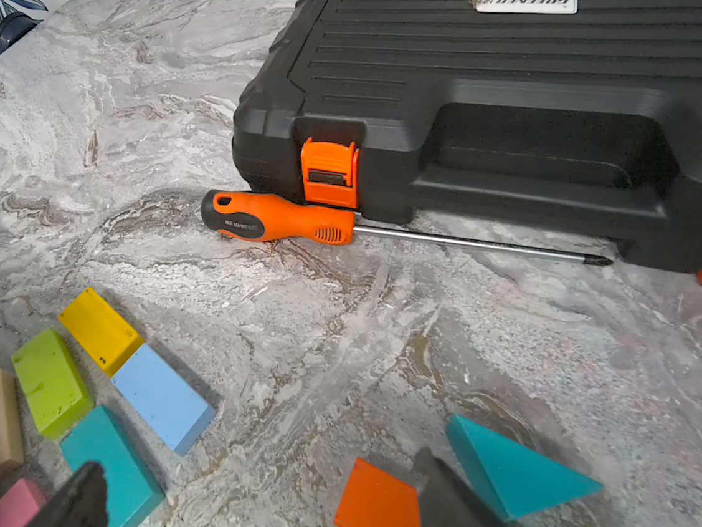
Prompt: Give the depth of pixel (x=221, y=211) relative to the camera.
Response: The depth of pixel (x=221, y=211) is 279 millimetres.

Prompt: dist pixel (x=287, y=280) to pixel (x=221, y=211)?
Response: The 3D distance between pixel (x=287, y=280) and pixel (x=221, y=211) comes to 64 millimetres.

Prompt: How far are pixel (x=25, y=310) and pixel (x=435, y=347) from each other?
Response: The distance from pixel (x=25, y=310) to pixel (x=435, y=347) is 287 millimetres.

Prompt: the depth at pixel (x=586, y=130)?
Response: Pixel (x=586, y=130) lies at roughly 264 millimetres from the camera.

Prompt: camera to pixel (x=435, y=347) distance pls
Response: Seen from the camera, pixel (x=435, y=347) lies at a depth of 258 millimetres.

